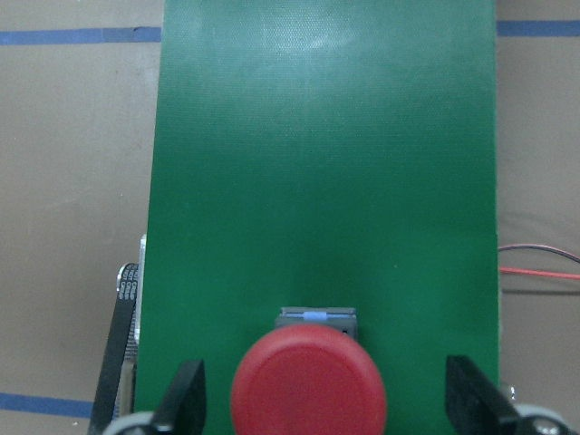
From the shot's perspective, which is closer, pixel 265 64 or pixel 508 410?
pixel 508 410

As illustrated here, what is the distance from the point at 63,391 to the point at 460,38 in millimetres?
291

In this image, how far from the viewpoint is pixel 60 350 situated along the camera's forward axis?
0.856 ft

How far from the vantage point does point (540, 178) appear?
0.240m

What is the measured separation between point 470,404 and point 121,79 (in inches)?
10.46

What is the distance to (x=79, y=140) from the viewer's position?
0.274 m

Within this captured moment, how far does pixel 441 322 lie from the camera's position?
16.9 cm

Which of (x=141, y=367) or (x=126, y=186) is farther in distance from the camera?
(x=126, y=186)

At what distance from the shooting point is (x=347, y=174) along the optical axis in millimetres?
179

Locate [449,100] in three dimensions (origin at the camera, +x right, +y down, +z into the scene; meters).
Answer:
(0.066, -0.049, 0.177)

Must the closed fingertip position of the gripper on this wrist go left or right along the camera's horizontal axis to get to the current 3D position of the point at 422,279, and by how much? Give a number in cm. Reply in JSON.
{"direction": "right", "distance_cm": 4.2}

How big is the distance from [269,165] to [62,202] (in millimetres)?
164

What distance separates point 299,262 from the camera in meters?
0.178

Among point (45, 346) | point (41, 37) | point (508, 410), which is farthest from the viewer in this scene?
point (41, 37)

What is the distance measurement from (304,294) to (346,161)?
5.9 cm

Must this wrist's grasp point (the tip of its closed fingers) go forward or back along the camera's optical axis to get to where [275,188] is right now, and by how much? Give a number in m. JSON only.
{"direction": "forward", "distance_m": 0.022}

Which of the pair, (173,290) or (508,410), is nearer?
(508,410)

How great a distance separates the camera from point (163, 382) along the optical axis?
18.0 cm

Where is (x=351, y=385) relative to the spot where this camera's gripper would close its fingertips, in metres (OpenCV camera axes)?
(0.007, -0.004, -0.026)

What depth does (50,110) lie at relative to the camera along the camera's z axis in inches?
10.94

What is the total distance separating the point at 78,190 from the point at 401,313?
21.4 cm

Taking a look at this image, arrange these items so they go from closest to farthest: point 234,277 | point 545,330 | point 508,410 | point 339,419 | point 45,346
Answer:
point 508,410
point 339,419
point 234,277
point 545,330
point 45,346

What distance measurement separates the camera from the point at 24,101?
281mm

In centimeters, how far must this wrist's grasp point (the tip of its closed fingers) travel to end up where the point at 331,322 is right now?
1.9

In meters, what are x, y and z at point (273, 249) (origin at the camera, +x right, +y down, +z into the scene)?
(-0.008, 0.014, 0.180)

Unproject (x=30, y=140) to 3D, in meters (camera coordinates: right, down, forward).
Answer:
(-0.173, -0.051, 0.277)

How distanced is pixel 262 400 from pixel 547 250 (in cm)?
18.7
